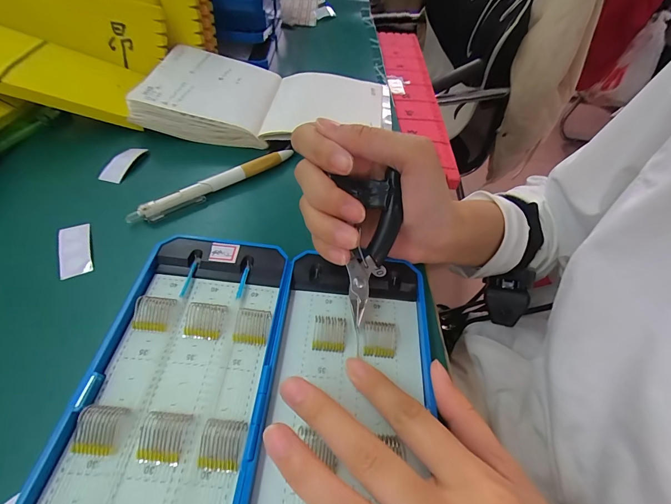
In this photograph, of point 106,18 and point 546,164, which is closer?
point 106,18

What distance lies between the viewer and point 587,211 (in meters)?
0.25

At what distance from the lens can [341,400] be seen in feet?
0.55

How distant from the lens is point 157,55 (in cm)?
34.2

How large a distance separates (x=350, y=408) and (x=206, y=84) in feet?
1.09

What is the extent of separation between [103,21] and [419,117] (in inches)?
13.46

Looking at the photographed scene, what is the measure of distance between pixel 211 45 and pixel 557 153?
2.11 m

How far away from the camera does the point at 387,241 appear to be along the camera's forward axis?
186 millimetres

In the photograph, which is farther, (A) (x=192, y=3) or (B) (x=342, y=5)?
(B) (x=342, y=5)

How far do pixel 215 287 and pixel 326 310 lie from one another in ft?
0.24

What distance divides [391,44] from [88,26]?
14.85 inches

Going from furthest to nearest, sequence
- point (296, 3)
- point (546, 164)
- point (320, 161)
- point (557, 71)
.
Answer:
point (546, 164) > point (557, 71) > point (296, 3) > point (320, 161)

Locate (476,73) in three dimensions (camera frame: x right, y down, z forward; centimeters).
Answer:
(31.4, -39.7, 70.2)

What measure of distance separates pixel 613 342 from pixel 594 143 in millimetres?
153

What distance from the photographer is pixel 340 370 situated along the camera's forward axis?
0.18 m

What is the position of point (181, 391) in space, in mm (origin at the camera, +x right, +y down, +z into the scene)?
(-80, 72, 164)

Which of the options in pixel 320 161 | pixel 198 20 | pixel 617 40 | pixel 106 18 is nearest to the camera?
pixel 320 161

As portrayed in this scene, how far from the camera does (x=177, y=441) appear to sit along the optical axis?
0.15 m

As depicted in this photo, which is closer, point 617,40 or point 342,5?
point 342,5

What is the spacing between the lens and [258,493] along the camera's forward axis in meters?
0.14

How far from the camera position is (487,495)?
0.11m

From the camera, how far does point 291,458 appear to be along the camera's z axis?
0.12m

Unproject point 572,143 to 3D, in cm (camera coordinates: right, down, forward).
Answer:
(139.0, -63.4, 185.4)
